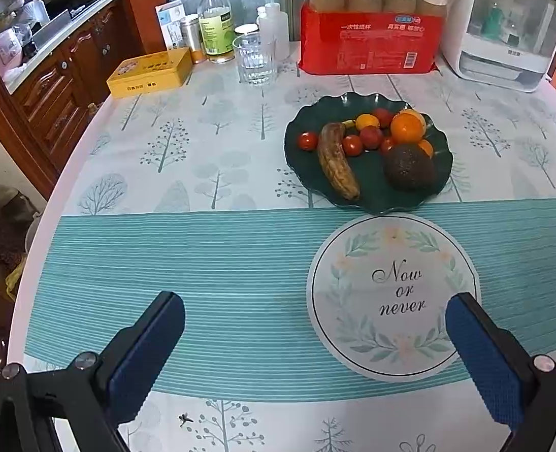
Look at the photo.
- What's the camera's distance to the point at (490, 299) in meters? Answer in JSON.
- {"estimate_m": 0.300}
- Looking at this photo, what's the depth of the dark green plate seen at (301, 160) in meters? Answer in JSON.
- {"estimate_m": 0.418}
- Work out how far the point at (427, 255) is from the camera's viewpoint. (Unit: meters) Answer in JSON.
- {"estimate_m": 0.341}
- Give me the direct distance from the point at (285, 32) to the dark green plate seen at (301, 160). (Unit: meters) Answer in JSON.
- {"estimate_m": 0.350}
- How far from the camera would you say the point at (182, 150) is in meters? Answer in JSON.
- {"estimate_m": 0.476}
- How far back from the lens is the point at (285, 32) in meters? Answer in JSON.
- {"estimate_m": 0.568}
